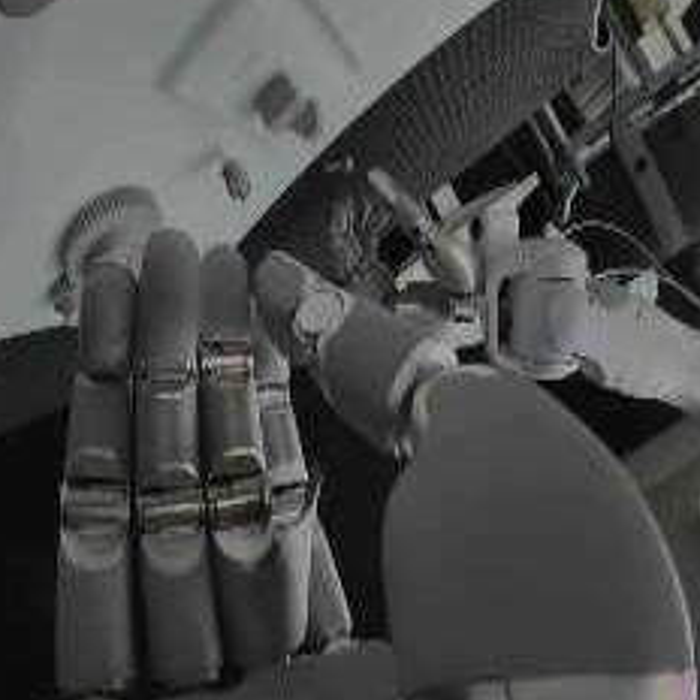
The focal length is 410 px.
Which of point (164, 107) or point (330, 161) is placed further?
point (330, 161)

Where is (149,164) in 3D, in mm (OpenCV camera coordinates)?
(-104, -79, 192)

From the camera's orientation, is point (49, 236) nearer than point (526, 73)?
Yes

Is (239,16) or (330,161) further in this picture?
(330,161)

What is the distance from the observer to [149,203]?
205 mm

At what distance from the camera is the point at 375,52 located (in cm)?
23.9

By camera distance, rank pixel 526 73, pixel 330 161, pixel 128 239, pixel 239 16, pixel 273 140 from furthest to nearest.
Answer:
pixel 526 73, pixel 330 161, pixel 273 140, pixel 128 239, pixel 239 16

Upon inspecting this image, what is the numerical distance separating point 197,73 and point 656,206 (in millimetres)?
1265

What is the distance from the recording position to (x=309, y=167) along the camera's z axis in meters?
0.338

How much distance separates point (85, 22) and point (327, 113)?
0.186 m

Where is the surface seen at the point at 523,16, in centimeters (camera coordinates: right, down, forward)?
(15.0, -24.0, 30.3)

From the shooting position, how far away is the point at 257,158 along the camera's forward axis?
0.871 feet

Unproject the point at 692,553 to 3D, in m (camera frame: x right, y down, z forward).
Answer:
(2.371, 1.050, 2.060)

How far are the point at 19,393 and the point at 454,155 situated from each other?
572 millimetres

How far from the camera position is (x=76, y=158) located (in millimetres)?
150

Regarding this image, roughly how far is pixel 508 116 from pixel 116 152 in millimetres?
550

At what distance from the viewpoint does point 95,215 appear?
7.06 inches

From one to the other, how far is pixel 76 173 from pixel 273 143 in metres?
0.137

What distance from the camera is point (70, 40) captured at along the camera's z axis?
0.107 meters

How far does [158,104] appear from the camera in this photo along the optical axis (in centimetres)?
16.4

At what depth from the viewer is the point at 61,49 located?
0.106 metres

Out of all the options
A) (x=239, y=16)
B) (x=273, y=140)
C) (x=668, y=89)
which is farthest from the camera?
(x=668, y=89)

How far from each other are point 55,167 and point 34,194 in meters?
0.014
